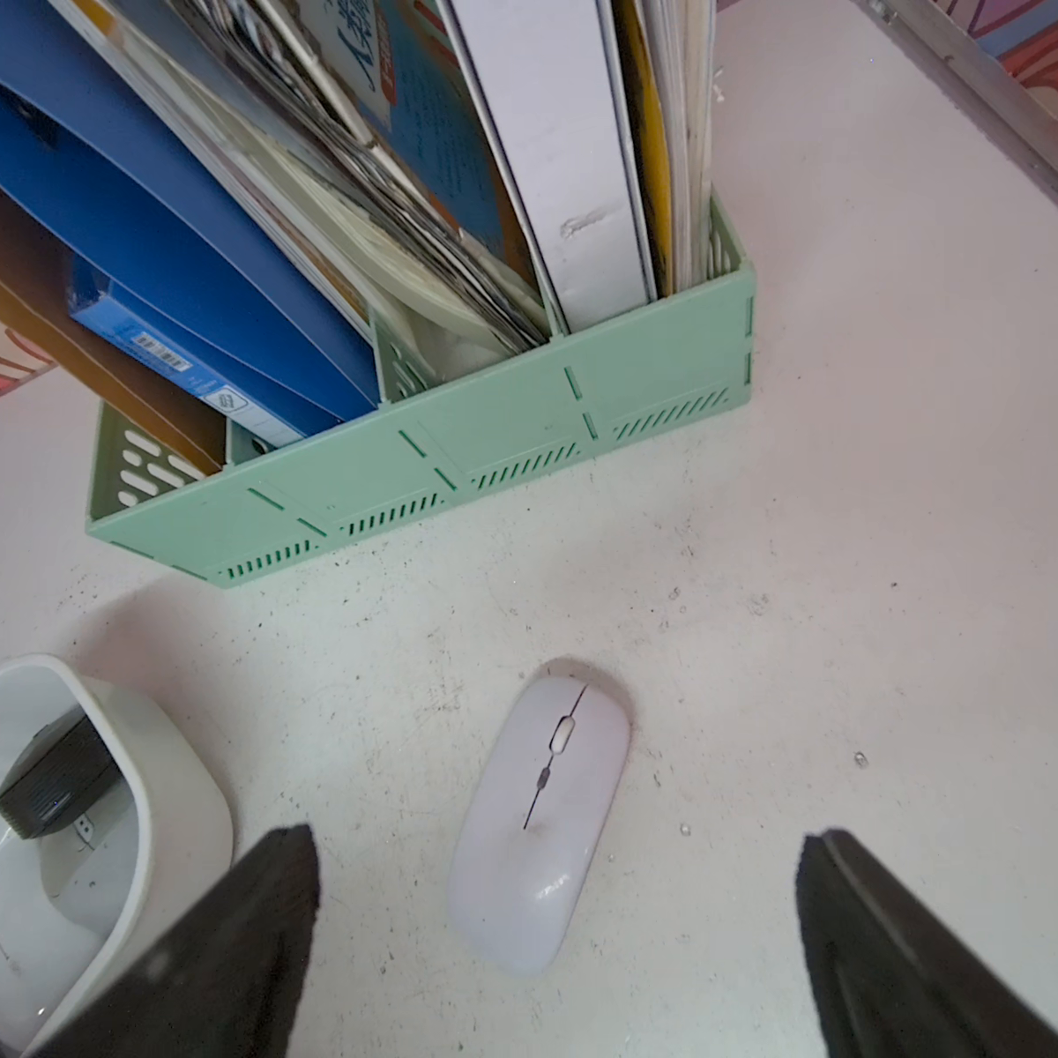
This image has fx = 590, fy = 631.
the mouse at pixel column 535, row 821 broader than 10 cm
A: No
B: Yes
A
